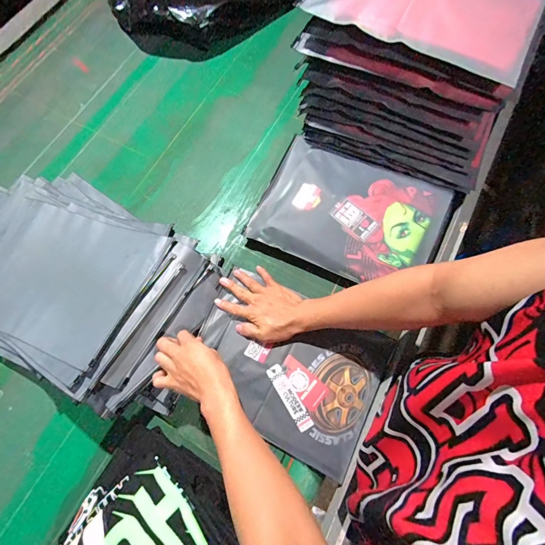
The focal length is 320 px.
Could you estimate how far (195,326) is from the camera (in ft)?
1.904

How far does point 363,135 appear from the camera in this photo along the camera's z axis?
24.40 inches

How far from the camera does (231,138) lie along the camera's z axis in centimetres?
76.8

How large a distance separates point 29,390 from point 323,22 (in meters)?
0.810

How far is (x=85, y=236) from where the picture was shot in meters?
0.654

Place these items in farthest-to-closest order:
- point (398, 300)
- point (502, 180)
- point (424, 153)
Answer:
point (502, 180), point (424, 153), point (398, 300)

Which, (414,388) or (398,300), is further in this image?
(398,300)

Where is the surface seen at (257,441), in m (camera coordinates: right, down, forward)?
(-0.020, 0.226, 0.427)

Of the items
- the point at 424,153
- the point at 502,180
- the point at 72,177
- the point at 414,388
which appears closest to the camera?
the point at 414,388

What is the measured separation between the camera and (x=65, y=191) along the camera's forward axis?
693 mm

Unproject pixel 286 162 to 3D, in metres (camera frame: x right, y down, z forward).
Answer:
(0.029, -0.228, 0.660)

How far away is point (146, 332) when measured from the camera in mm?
540

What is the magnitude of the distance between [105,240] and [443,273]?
1.973 ft

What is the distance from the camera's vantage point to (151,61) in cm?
82.6

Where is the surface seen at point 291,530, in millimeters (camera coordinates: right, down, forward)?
(19, 270, 334)

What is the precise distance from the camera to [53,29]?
0.948 meters

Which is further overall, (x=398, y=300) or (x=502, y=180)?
(x=502, y=180)

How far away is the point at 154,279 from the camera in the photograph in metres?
0.553

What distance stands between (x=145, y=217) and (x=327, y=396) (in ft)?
1.736

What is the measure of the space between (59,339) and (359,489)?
1.740 ft

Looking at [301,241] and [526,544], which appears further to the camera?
[301,241]

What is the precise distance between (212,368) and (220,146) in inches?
20.64

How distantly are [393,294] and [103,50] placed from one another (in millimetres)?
1004
